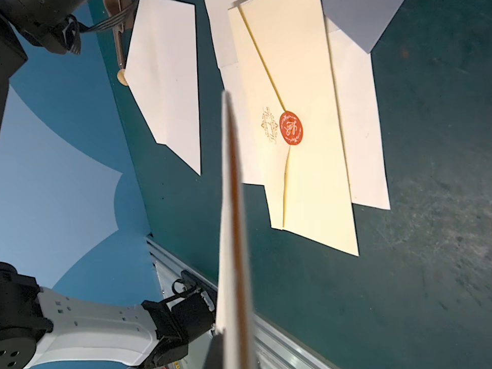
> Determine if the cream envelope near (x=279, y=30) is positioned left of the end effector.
No.
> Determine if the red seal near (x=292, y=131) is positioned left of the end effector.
No.
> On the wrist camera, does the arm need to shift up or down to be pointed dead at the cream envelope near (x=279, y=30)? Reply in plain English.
Go up.
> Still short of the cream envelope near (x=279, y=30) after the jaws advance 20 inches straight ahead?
No.
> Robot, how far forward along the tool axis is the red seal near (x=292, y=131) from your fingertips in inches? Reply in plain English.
9.0 inches.
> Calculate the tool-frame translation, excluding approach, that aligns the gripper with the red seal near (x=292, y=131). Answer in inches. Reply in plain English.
Go 2.4 inches to the right and 1.1 inches down.
